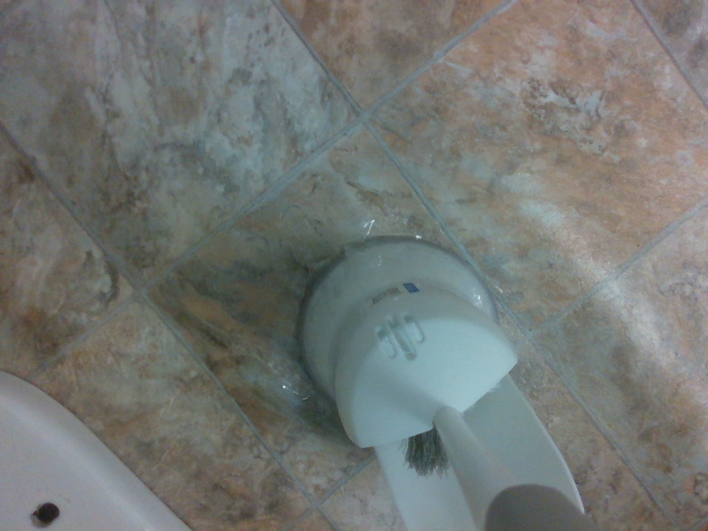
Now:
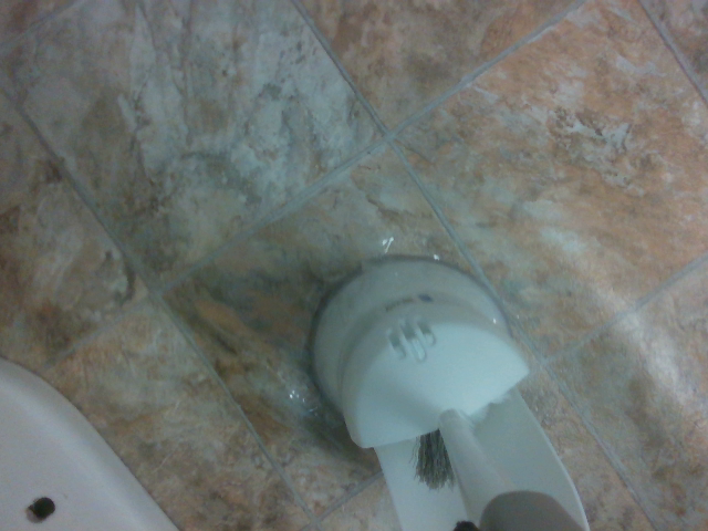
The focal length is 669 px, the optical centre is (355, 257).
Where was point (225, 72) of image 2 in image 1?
[192, 59]
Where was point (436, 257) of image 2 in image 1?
[418, 236]
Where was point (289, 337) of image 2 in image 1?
[277, 325]
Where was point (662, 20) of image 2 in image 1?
out of view
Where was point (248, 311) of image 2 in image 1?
[234, 302]
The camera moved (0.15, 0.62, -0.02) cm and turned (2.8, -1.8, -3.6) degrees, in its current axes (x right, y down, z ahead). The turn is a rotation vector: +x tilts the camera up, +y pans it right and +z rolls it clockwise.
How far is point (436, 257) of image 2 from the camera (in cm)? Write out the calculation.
Match in image 1: (418, 236)
Lens distortion: small
With the camera's turn undone = (418, 236) rotated by (-2.8, 1.8, 3.6) degrees = (439, 273)
Disparity in y = 273 - 257 = 16 px
Pixels from centre = 273 - 257 = 16 px
Depth = (focal length * move down - pixels from centre * move ahead) / disparity = (669 * 0.62 - 16 * (-0.02)) / 16 = (414.78 - (-0.32)) / 16 = 415.1 / 16 = 25.9 cm
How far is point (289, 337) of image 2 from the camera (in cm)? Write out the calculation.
Match in image 1: (277, 325)
Lens distortion: small
With the camera's turn undone = (277, 325) rotated by (-2.8, 1.8, 3.6) degrees = (293, 354)
Disparity in y = 354 - 337 = 17 px
Pixels from centre = 354 - 257 = 97 px
Depth = (focal length * move down - pixels from centre * move ahead) / disparity = (669 * 0.62 - 97 * (-0.02)) / 17 = (414.78 - (-1.94)) / 17 = 416.72 / 17 = 24.5 cm
